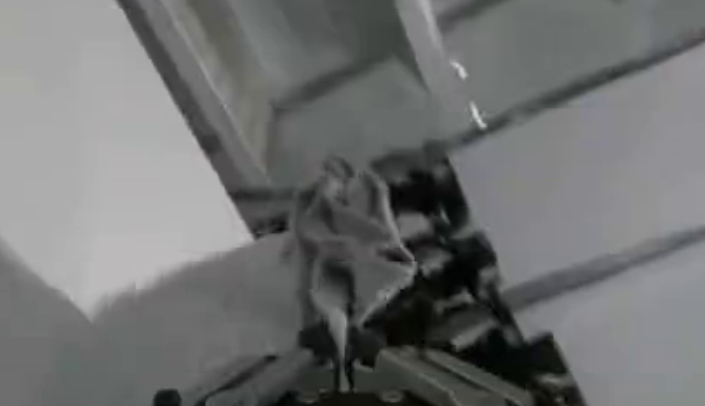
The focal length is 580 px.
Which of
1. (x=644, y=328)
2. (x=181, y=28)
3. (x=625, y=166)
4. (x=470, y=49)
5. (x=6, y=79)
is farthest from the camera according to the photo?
(x=644, y=328)

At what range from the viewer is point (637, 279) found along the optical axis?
209.7 centimetres

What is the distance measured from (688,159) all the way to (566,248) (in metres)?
0.453

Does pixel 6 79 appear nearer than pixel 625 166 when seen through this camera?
Yes

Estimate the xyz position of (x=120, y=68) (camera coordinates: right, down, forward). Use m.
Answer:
(-0.207, -0.120, 0.495)

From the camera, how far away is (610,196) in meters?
1.910

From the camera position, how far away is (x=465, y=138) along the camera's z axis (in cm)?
91.3

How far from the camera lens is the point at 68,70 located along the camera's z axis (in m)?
0.409

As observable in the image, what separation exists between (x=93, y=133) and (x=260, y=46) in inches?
36.51

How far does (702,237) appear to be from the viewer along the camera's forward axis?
203.6 cm

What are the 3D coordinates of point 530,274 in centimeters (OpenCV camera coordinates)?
(60.9, 24.7, 205.2)

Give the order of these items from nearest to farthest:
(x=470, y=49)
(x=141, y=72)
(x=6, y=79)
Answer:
(x=6, y=79) < (x=141, y=72) < (x=470, y=49)

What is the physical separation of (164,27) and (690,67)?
4.920 feet

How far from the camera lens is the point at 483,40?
1174 millimetres

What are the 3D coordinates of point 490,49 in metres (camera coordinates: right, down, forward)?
(0.260, -0.294, 1.123)

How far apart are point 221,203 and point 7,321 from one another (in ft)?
1.081

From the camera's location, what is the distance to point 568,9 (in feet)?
3.724

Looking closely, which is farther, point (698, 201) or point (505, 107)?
point (698, 201)

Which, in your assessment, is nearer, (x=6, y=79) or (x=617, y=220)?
(x=6, y=79)

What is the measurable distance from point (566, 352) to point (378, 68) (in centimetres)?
149.5

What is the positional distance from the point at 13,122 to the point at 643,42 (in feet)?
2.931

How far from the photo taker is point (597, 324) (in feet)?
7.185

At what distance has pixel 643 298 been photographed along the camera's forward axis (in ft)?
7.021
